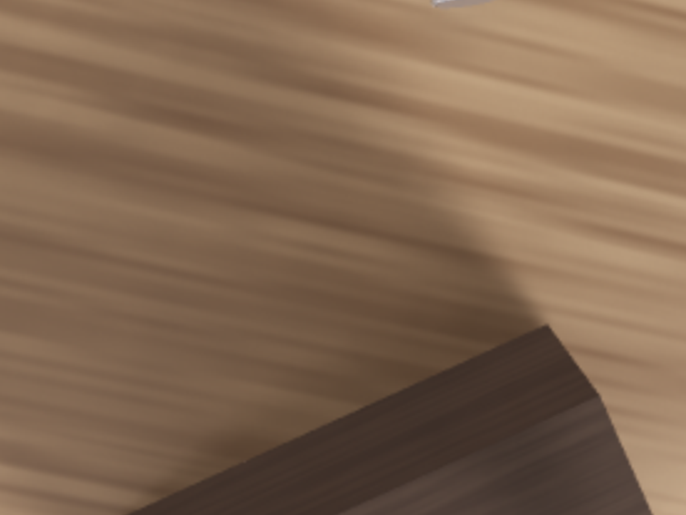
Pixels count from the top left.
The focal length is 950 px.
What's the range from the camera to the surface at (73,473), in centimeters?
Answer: 16.0 cm.
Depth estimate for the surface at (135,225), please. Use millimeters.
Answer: 154 mm.
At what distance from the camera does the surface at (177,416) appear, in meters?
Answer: 0.158 m.
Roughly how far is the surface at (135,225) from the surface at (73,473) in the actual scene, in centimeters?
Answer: 4.2 cm.
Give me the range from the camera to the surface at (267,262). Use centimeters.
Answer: 15.4 cm.
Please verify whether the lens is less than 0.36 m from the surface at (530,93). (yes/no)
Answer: Yes.
